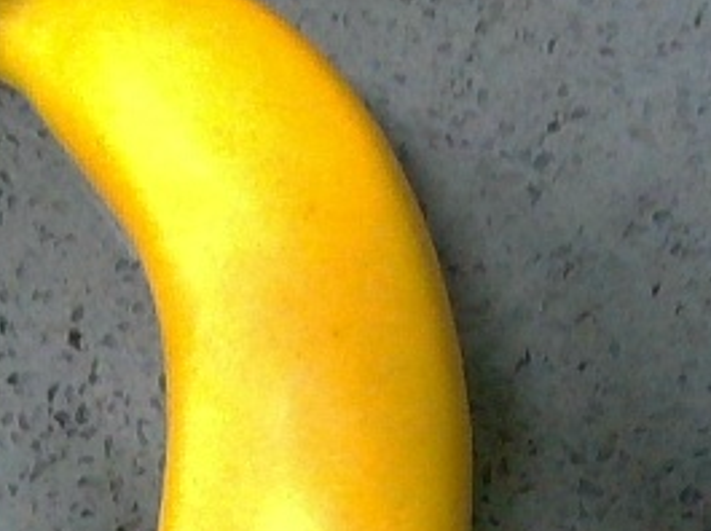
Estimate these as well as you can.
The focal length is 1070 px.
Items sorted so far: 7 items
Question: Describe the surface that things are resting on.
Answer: It is a grey surface with many small dark specks and marks.

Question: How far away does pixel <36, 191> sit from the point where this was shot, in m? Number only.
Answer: 0.159

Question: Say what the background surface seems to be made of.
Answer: It seems to be made of speckled stone or a stone-like material.

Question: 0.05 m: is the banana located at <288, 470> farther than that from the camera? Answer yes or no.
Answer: Yes

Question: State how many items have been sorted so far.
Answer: So far, 7 items have been sorted.

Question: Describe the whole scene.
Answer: A curved yellow banana fills much of the left and middle of the view, running off the top left and bottom edges. It lies on a grey surface covered in dark specks, and a soft shadow falls along its right side.

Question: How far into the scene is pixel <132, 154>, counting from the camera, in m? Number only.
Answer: 0.129

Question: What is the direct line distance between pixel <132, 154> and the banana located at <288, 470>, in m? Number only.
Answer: 0.043

